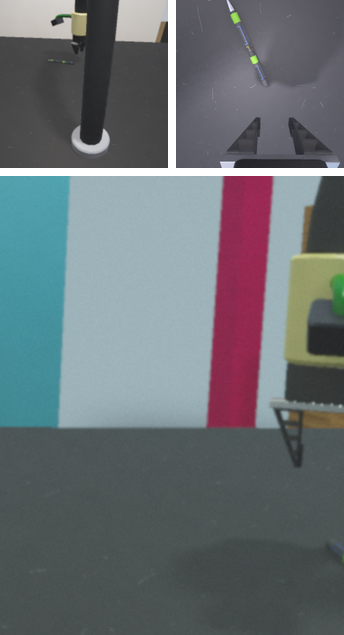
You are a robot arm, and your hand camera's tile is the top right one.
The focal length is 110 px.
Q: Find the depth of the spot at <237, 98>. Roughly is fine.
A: 7 in
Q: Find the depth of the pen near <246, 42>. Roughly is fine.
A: 5 in
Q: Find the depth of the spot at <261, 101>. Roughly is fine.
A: 7 in
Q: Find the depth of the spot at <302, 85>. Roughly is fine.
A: 7 in
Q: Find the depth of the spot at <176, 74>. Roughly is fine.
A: 7 in
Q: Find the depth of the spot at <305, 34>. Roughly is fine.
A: 5 in
